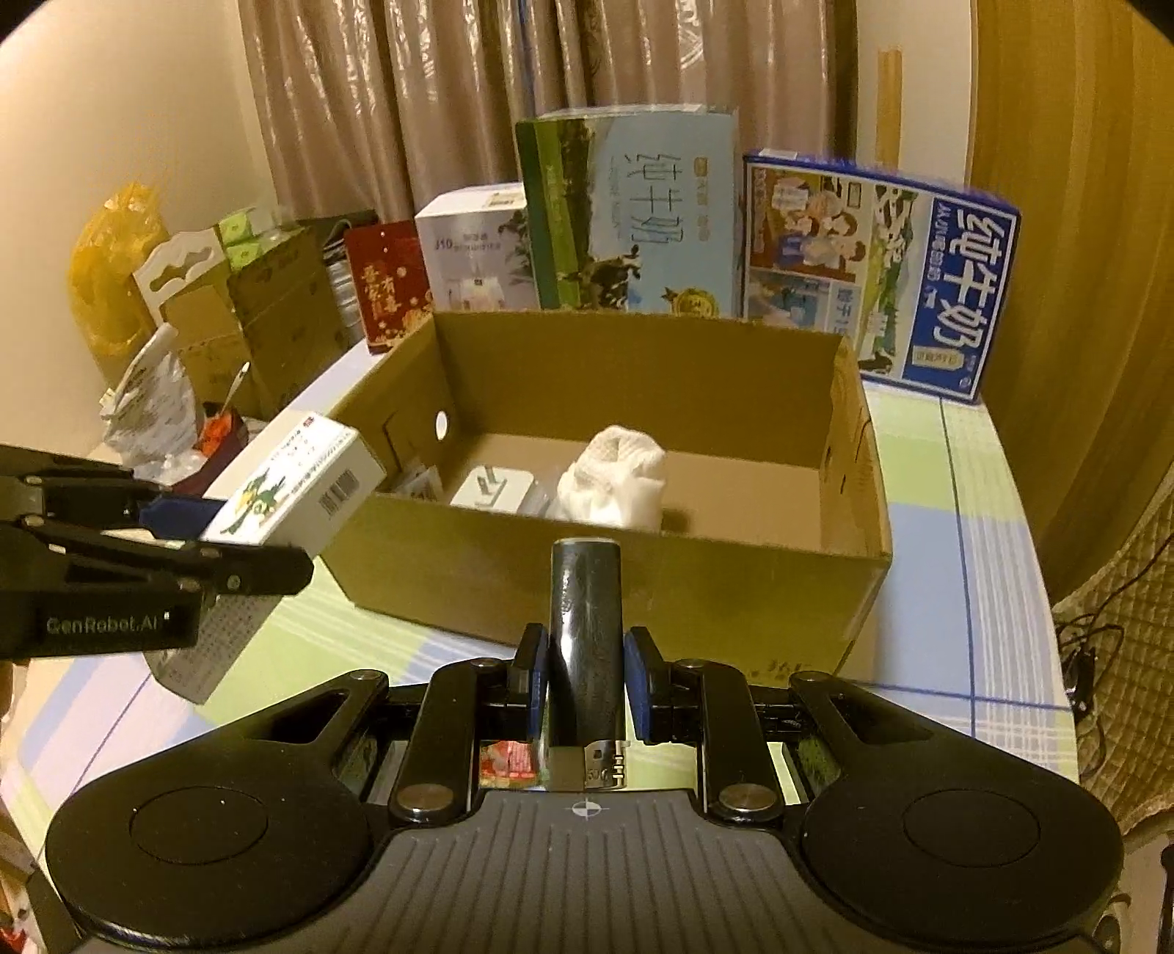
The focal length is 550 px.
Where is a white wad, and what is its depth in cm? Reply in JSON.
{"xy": [613, 487], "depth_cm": 32.7}
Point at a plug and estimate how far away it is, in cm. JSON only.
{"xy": [491, 487], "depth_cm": 38.7}
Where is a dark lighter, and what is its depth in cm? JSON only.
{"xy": [585, 616], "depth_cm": 11.8}
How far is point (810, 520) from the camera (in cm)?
38.2
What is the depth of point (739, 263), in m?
0.47
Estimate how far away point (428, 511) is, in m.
0.26
